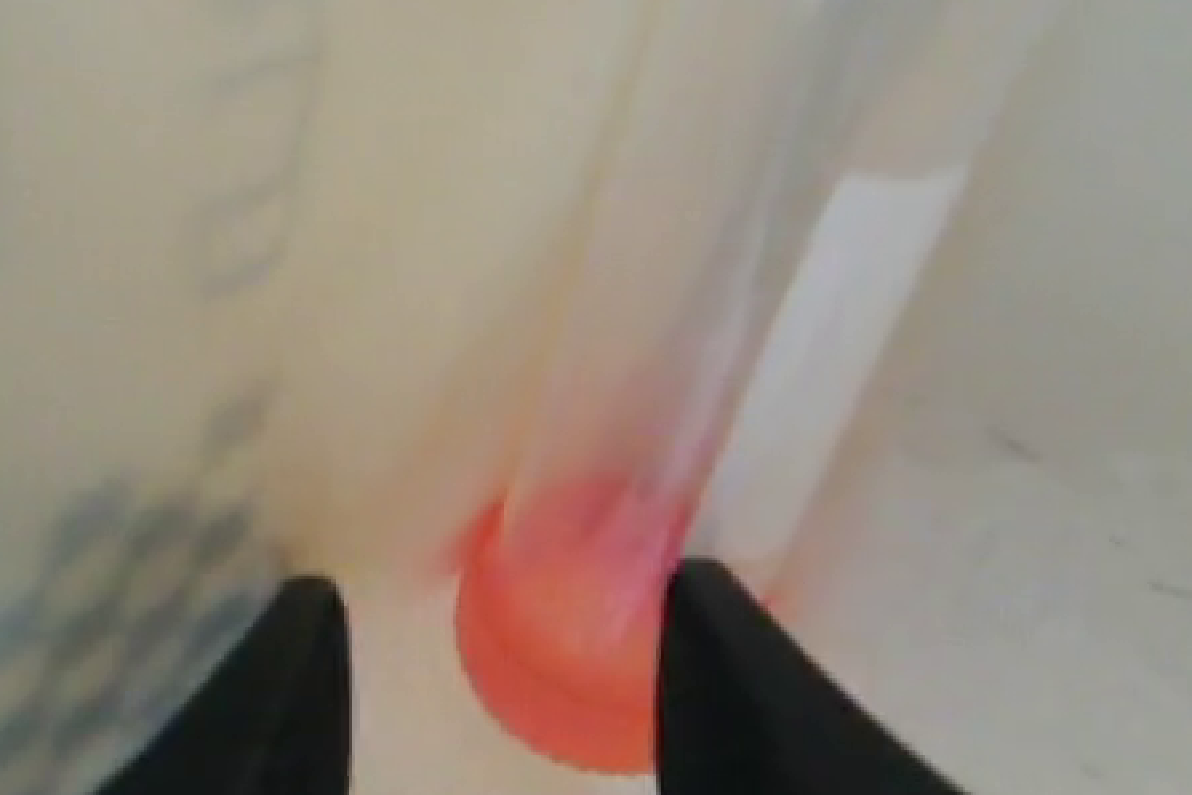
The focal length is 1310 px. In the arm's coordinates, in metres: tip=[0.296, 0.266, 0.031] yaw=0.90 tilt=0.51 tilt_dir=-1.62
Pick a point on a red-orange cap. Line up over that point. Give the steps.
Red-orange cap: pixel (574, 665)
Spot straight below the gripper: (608, 465)
Gap right in the picture ≈ 0.002 m
Gap up in the picture ≈ -0.023 m
Picture right, in the arm's axes = (cos(yaw), sin(yaw)) = (cos(0.90), sin(0.90)) = (0.622, 0.783)
Picture up, in the arm's axes = (-sin(yaw), cos(yaw)) = (-0.783, 0.622)
Move = gap right * picture right + gap up * picture up = 0.002 * (0.622, 0.783) + (-0.023) * (-0.783, 0.622) = (0.019, -0.013) m
New position = tip + move = (0.296, 0.266) + (0.019, -0.013) = (0.315, 0.253) m
Length of the move = sqrt(0.019^2 + (-0.013)^2) = 0.023 m
Already lined up (within 0.02 m)? 0.023 >= 0.02, so no
